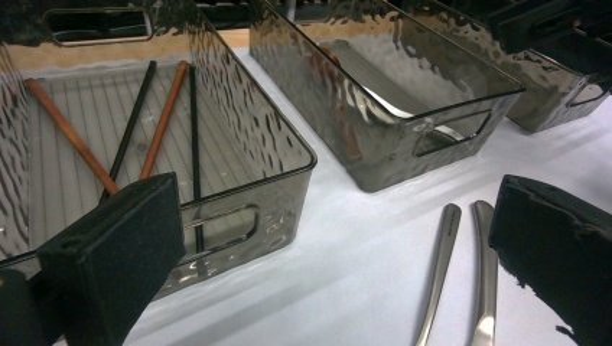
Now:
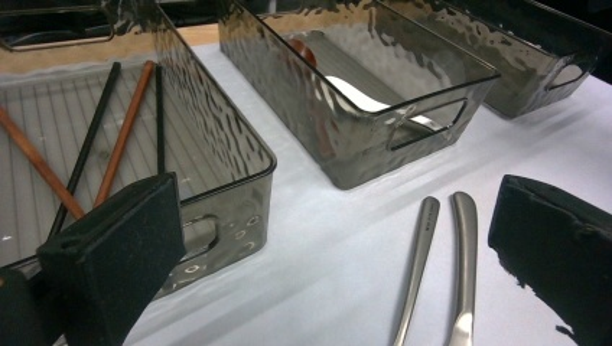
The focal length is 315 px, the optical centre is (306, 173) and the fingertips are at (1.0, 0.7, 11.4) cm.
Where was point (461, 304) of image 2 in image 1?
[483, 307]
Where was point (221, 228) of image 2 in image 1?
[260, 219]
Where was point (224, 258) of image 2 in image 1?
[257, 249]
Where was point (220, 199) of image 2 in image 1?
[264, 190]
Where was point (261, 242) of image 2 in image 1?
[291, 237]
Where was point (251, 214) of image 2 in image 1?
[287, 207]
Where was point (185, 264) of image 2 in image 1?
[221, 252]
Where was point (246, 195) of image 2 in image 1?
[286, 188]
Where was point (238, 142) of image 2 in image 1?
[276, 139]
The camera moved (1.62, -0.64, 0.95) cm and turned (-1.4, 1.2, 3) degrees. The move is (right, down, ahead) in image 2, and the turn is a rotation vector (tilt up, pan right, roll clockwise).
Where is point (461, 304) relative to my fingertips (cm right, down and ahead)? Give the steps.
Same point in image 1: (483, 307)
Lens distortion: small
With the camera's turn undone = (483, 307) rotated by (1.4, -1.2, -3) degrees = (479, 287)
Parallax in x = 479 - 461 = 18 px
Pixels from centre = 479 - 306 = 173 px
Depth = (focal length * move right - pixels from centre * move ahead) / parallax = (315 * 1.62 - 173 * 0.95) / 18 = (510.3 - 164.35) / 18 = 345.95 / 18 = 19.2 cm
Right of the camera: about 9.6 cm
Down from the camera: about 8.1 cm
From the fingertips = (right, down, depth) - fingertips = (9.6, 8.1, 19.2) - (1.0, 0.7, 11.4) = (8.6, 7.4, 7.8) cm
Between the fingers? no
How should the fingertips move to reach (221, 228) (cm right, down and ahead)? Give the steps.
Same point in image 1: (260, 219)
Lens distortion: small
With the camera's turn undone = (260, 219) rotated by (1.4, -1.2, -3) degrees = (256, 214)
Parallax in x = 256 - 221 = 35 px
Pixels from centre = 256 - 306 = -50 px
Depth = (focal length * move right - pixels from centre * move ahead) / parallax = (315 * 1.62 - (-50) * 0.95) / 35 = (510.3 - (-47.5)) / 35 = 557.8 / 35 = 15.9 cm
Right of the camera = (x - centre x) * depth / focal length = (221 - 306) * 15.9 / 315 = -4.3 cm
Down from the camera = (y - centre y) * depth / focal length = (228 - 173) * 15.9 / 315 = 2.8 cm
From the fingertips = (right, down, depth) - fingertips = (-4.3, 2.8, 15.9) - (1.0, 0.7, 11.4) = (-5.3, 2.1, 4.5) cm
Between the fingers? no
